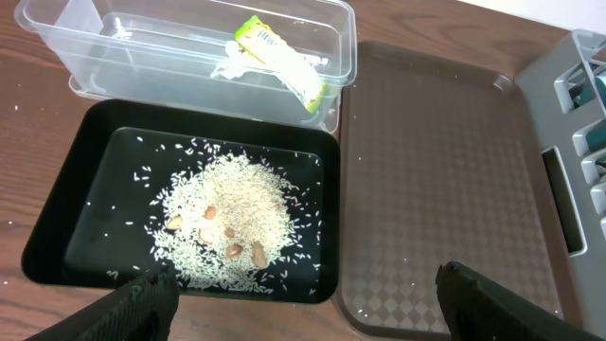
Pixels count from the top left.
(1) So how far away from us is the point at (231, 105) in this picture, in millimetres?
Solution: Approx. 366 millimetres
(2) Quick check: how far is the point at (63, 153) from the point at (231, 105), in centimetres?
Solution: Approx. 18.9 centimetres
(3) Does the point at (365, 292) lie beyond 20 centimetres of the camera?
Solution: Yes
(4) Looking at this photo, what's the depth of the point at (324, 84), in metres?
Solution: Approx. 0.318 metres
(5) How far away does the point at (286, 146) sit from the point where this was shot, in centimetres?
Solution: Approx. 37.6 centimetres
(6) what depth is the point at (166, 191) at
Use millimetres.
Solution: Approx. 331 millimetres
